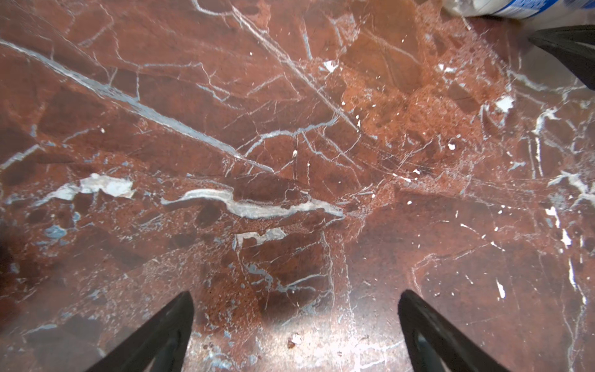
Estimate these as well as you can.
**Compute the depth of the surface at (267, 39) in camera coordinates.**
17.2 cm.

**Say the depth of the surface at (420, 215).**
16.6 cm.

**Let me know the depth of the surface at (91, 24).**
15.3 cm.

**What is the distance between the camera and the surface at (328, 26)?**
18.3 cm.

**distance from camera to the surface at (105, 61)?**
15.0 cm.

